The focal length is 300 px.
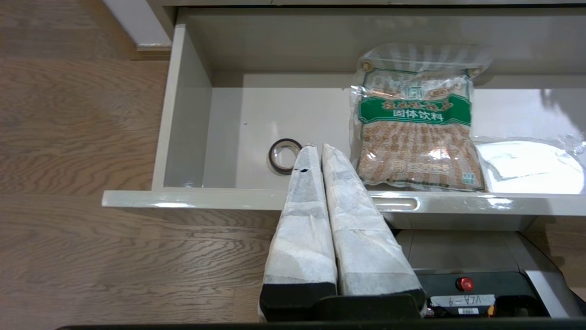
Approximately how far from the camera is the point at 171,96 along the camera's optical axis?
0.43m

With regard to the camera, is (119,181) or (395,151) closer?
(395,151)

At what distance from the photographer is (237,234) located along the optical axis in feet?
3.06

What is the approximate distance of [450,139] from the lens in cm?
49.0

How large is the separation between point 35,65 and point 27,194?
1.679ft

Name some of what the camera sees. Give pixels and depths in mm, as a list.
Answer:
- packet [414,129]: 510 mm
- tape roll [284,155]: 564 mm

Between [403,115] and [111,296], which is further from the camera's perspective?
[111,296]

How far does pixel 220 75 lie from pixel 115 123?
64.9 centimetres

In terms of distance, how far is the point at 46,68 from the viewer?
3.679 feet

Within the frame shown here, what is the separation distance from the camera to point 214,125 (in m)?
0.59

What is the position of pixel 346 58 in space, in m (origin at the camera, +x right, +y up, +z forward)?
(0.096, 0.210, 0.559)

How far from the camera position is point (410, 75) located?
549 millimetres

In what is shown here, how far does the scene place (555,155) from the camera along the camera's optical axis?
51.1 centimetres

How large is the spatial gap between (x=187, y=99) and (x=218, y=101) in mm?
130

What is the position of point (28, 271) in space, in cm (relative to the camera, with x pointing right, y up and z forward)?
(-84.1, -31.9, 92.9)

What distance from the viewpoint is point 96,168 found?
3.282ft

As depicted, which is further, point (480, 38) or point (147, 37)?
point (147, 37)

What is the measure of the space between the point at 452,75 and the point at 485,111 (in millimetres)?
106
